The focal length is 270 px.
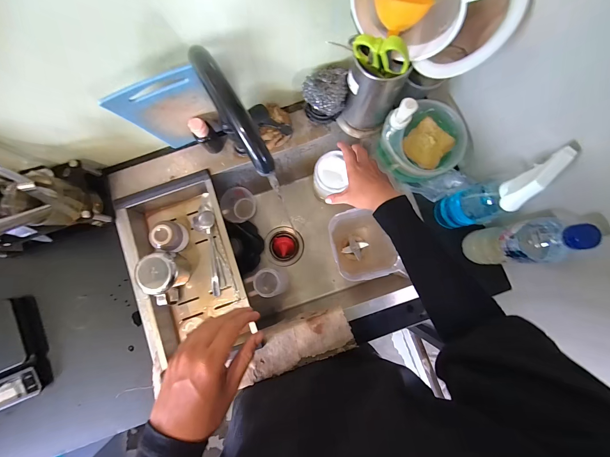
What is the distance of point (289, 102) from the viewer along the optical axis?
0.583 m

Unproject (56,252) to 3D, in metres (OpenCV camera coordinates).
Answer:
(-0.540, 0.052, 0.592)

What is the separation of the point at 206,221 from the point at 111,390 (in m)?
0.389

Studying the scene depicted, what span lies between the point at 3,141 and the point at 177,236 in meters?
0.298

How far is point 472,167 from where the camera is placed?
0.533 m

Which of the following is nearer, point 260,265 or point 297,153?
point 297,153

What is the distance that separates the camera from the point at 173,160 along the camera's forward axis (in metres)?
0.588

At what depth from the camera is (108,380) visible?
1.812 feet

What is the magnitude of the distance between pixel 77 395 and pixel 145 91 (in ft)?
1.943

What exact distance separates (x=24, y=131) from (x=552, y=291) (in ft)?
2.934

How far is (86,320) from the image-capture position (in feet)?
1.828

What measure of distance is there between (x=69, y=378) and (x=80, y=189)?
37.9 cm

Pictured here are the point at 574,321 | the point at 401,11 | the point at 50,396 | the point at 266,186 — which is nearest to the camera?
the point at 401,11

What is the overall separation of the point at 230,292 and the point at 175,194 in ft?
0.814

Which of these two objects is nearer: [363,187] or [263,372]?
[363,187]

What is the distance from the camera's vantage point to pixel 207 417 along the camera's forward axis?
270 mm

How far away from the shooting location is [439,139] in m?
0.512

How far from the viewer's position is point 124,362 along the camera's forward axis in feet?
1.829

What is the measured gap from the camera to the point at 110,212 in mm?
576

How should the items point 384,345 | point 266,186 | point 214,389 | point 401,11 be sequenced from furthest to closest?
point 384,345 > point 266,186 > point 401,11 > point 214,389

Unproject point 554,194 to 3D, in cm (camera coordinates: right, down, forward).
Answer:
(35.8, -4.9, 39.2)

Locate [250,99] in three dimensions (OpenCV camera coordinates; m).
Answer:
(-0.105, -0.248, 0.527)

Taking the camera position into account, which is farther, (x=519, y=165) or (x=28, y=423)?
(x=28, y=423)
